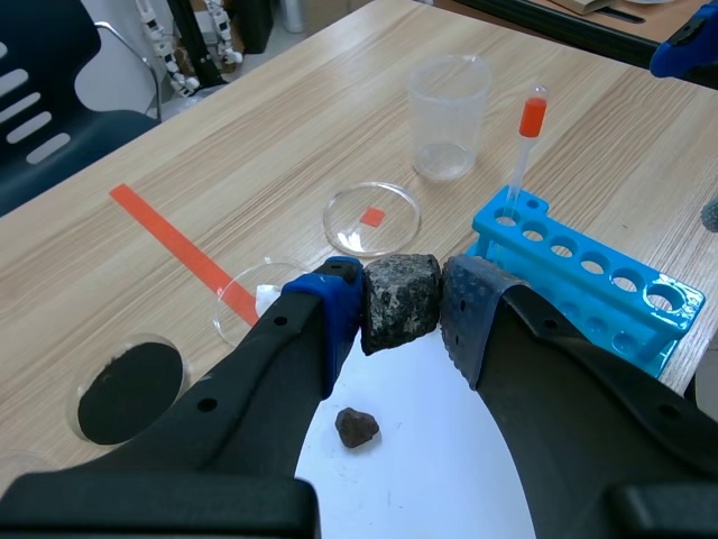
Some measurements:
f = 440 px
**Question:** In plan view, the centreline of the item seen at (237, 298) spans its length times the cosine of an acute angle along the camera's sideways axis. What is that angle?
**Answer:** 43°

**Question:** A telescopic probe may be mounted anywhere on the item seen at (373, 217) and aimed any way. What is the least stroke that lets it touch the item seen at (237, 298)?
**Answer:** 126 millimetres

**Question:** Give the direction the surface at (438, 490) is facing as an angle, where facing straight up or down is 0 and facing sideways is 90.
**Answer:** 1°

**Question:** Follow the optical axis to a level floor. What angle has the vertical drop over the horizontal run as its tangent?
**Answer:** 53°

